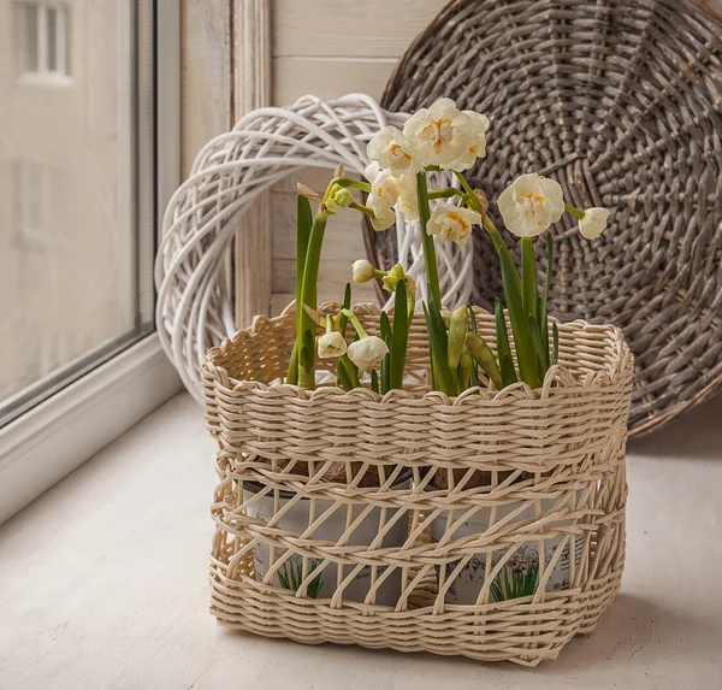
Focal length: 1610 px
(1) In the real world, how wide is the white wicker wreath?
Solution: 26.8 cm
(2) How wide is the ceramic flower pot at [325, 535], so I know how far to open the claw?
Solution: 10.0 cm
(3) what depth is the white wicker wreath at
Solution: 143.7 cm
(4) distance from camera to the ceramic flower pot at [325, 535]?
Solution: 98.9 cm
